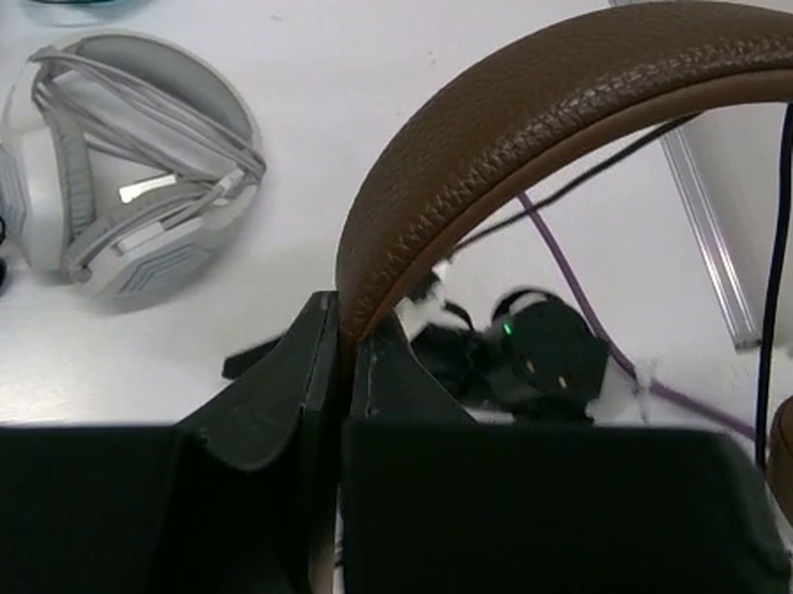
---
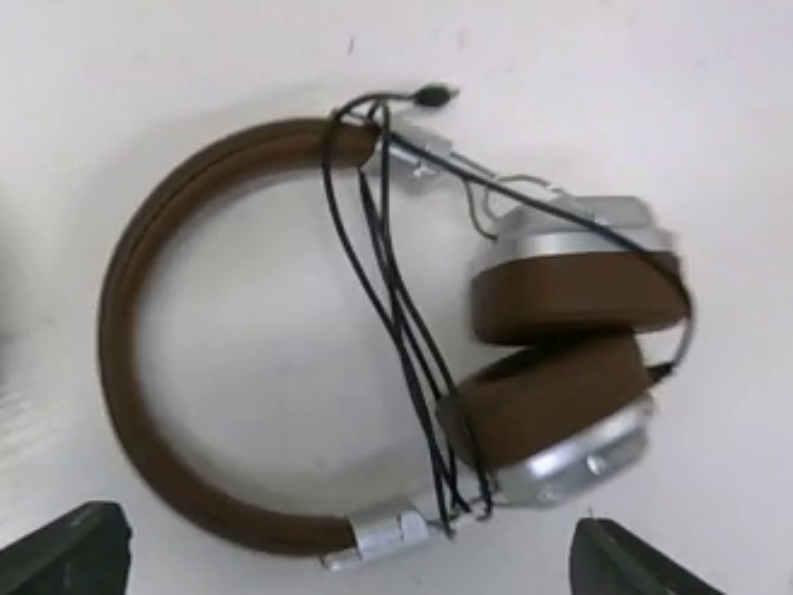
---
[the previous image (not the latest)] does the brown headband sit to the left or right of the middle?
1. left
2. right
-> 2.
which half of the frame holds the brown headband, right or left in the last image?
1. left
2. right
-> 1.
